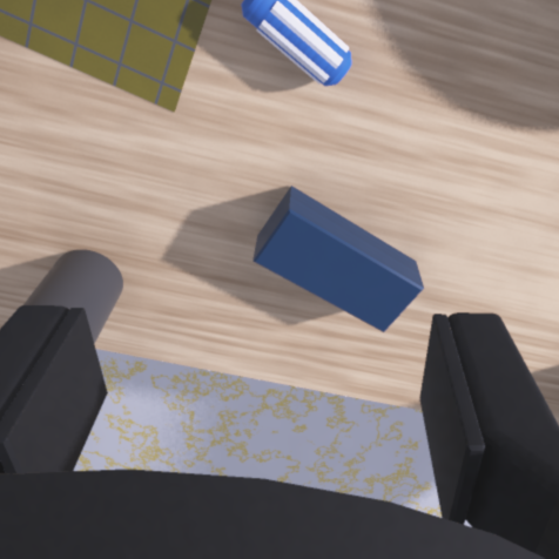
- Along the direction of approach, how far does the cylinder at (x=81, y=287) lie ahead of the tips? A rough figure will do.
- 14 cm.
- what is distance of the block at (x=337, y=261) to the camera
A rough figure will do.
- 26 cm.
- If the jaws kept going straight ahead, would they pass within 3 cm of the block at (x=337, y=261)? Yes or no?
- No.
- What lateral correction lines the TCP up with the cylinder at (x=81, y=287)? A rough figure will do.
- Left 10 cm.
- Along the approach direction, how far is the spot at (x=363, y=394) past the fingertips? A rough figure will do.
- 17 cm.
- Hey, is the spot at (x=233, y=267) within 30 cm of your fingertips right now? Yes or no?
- Yes.
